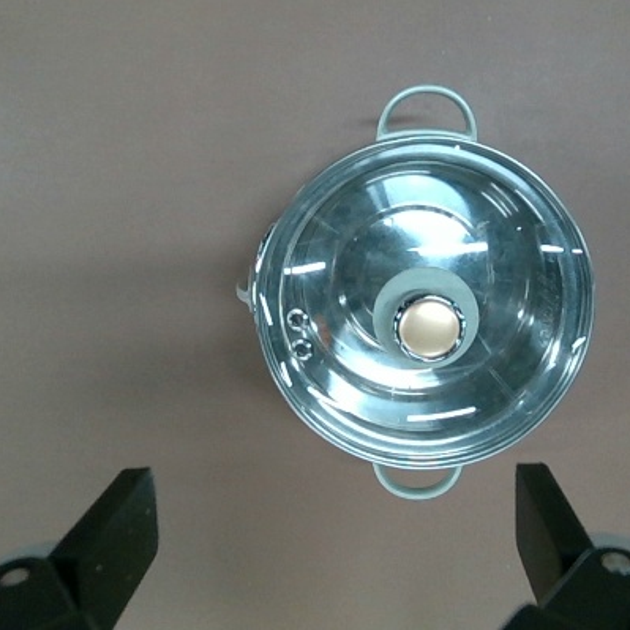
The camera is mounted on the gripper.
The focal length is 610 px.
Distance from the fingertips to the lidded pot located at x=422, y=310: 22.4 cm.
